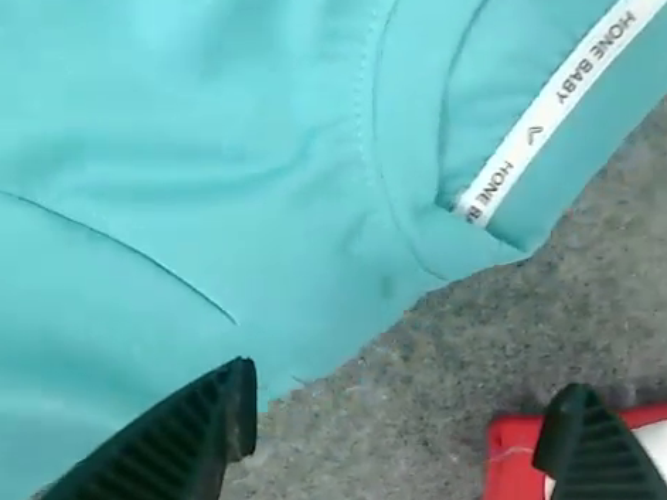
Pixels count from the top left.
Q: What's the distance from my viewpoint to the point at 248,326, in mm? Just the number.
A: 191
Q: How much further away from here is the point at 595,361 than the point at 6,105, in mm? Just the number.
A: 60
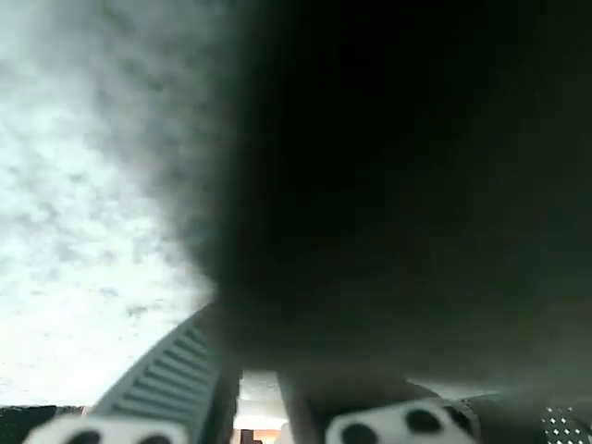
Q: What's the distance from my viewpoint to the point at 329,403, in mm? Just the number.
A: 86
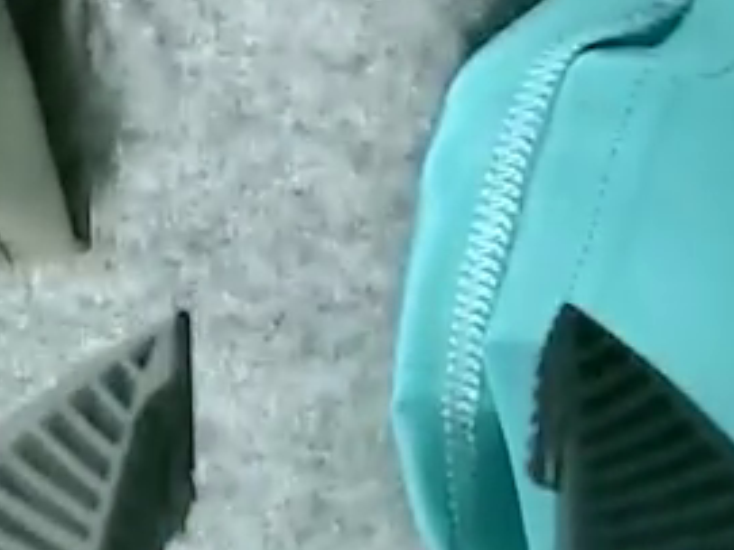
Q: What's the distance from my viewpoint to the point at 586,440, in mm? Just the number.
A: 112
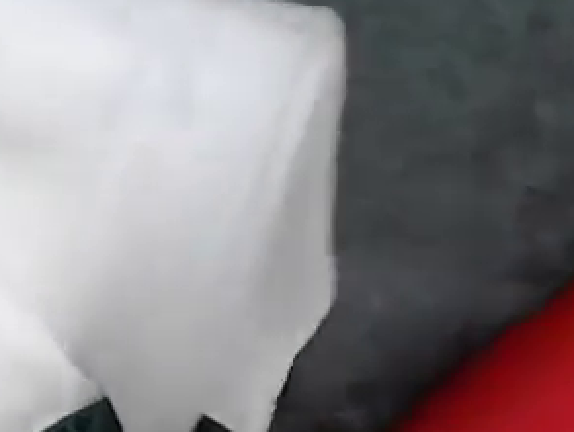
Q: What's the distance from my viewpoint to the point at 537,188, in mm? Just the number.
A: 167
